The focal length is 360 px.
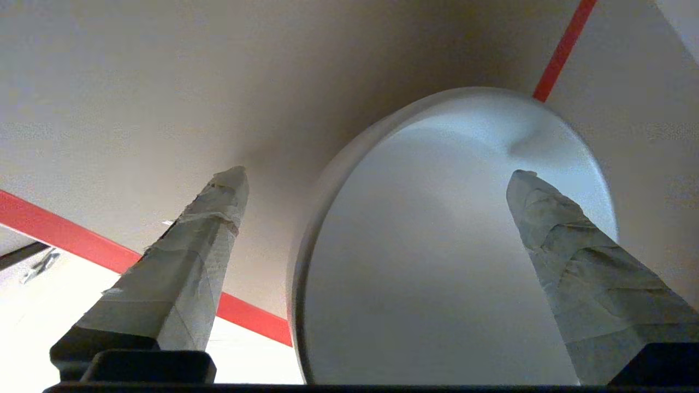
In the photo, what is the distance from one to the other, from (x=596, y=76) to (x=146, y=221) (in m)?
0.227

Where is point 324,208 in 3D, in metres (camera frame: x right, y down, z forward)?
(-0.006, 0.002, 0.082)

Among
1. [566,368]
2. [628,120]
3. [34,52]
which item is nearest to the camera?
[34,52]

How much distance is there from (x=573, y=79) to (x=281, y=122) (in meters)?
0.157

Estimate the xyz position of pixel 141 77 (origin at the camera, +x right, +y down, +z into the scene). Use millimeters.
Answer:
(-68, -40, 114)

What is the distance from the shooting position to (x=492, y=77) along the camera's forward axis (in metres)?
0.167

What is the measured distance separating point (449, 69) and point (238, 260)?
0.120m

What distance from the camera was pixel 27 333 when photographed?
524mm

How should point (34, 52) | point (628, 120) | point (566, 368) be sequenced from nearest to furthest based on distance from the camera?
point (34, 52) → point (566, 368) → point (628, 120)

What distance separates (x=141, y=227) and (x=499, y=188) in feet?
0.431

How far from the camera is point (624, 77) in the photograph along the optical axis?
19.9 centimetres

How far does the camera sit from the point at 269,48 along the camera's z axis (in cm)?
12.8

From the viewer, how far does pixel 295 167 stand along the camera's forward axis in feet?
0.443

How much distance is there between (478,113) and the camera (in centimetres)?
11.2

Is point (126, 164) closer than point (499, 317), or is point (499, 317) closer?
point (126, 164)

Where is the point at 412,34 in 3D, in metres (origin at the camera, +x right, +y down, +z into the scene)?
(0.026, -0.069, 0.147)

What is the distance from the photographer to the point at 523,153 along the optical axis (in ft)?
0.420

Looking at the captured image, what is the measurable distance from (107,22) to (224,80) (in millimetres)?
37

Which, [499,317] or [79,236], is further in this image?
[499,317]

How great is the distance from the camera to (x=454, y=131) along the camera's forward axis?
12.8cm

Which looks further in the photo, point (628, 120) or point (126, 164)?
point (628, 120)

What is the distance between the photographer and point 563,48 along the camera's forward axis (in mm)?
181
